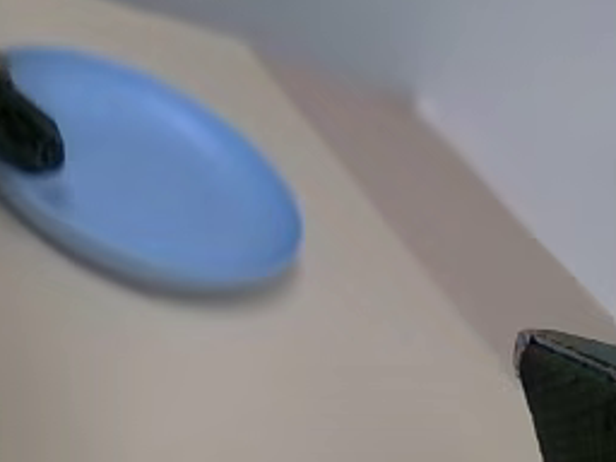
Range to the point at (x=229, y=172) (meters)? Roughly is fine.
0.55 meters
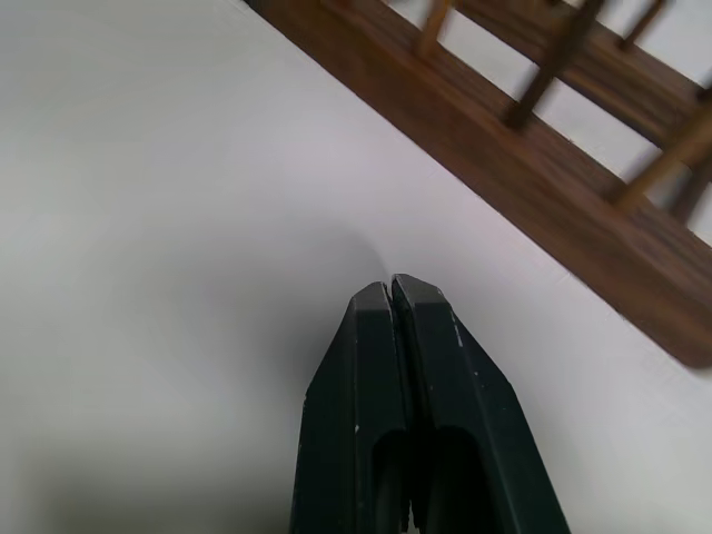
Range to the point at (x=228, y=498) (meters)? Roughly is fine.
0.08 meters
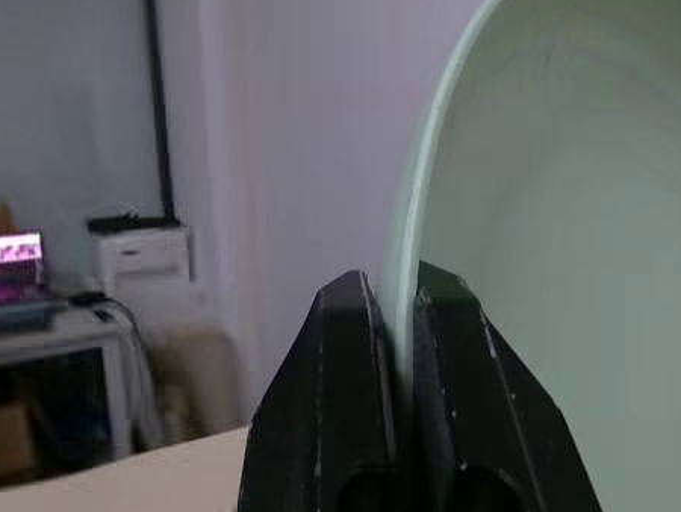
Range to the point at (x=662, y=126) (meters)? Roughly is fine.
0.16 meters
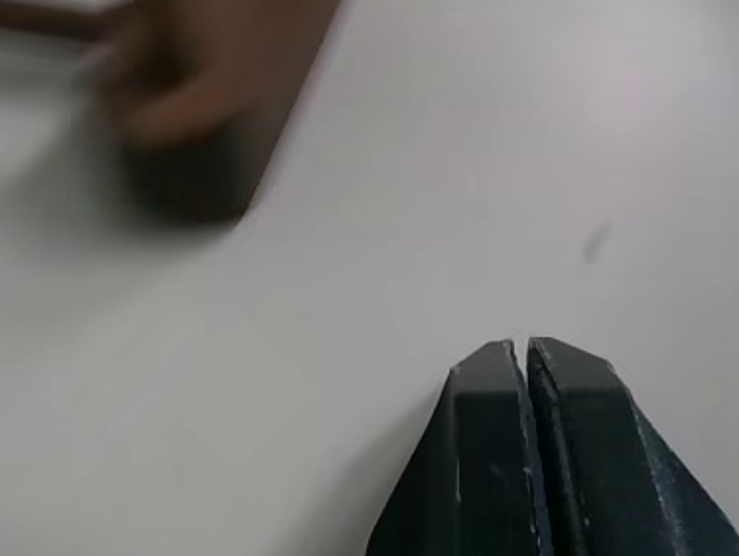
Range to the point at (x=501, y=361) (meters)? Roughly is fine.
0.09 meters
